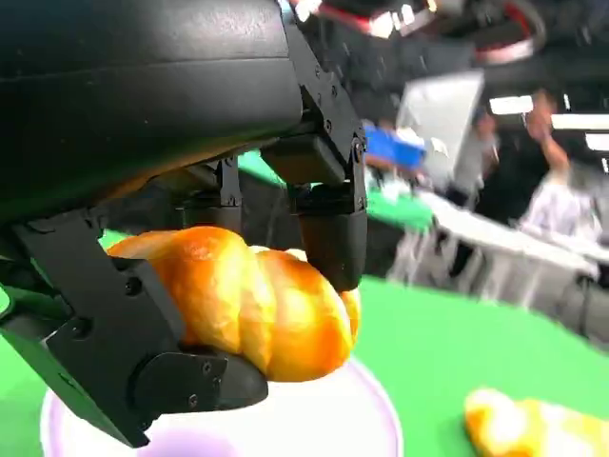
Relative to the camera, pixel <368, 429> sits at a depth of 24 cm.
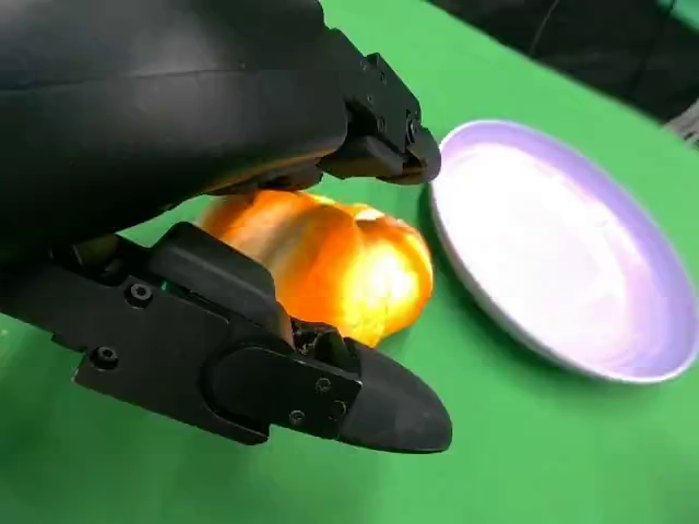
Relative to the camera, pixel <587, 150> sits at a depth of 40 cm.
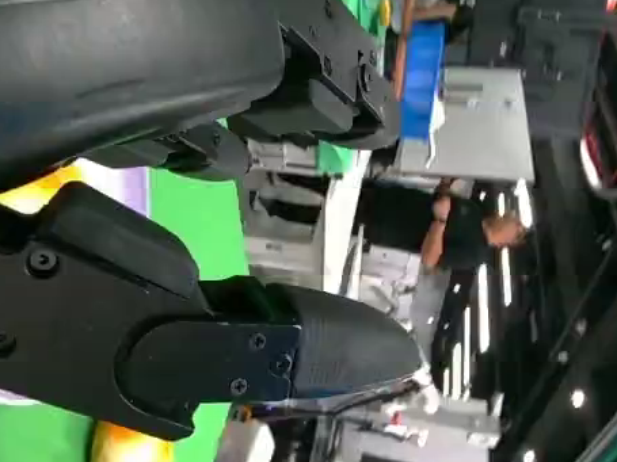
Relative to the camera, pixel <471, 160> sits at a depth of 150 cm.
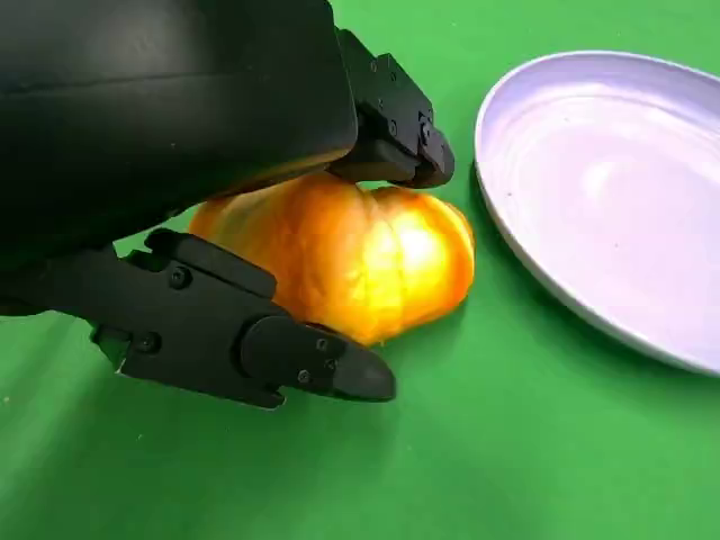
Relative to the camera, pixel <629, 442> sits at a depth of 16 cm.
